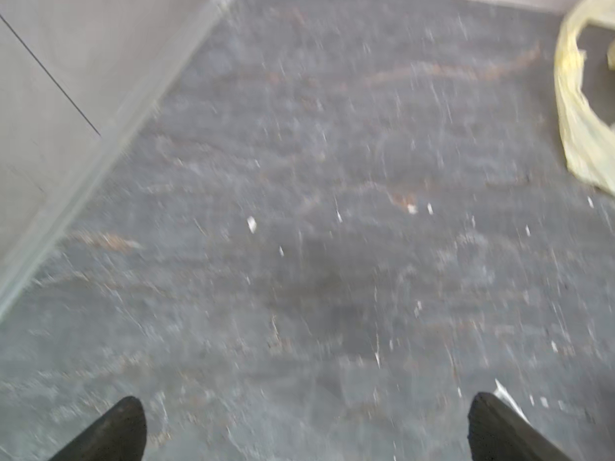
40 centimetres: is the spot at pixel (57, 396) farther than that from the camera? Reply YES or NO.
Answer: NO
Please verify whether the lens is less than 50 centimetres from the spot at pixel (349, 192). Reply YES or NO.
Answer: YES
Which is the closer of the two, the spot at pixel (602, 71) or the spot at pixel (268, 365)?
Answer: The spot at pixel (268, 365)
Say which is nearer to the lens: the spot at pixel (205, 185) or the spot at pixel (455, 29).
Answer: The spot at pixel (205, 185)
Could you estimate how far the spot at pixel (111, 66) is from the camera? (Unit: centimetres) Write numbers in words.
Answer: Thirty-eight centimetres
